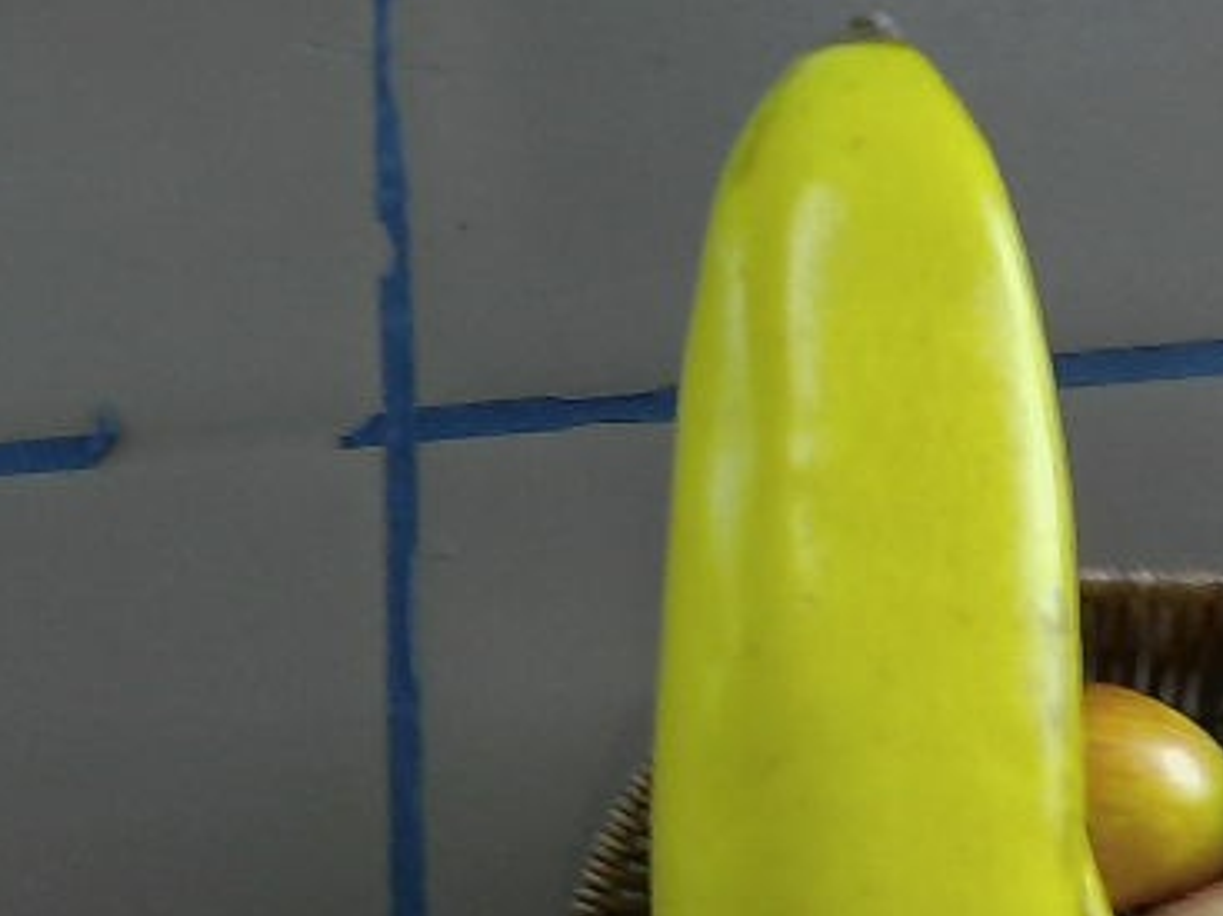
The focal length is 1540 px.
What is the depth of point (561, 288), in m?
0.440
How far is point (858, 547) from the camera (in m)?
0.136
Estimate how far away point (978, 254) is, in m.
0.147
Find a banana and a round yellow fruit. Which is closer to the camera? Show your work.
Banana: at (864, 697), depth ≈ 13.3 cm
Round yellow fruit: at (1161, 781), depth ≈ 34.3 cm
Depths: 13.3 < 34.3
Closer to the camera: banana
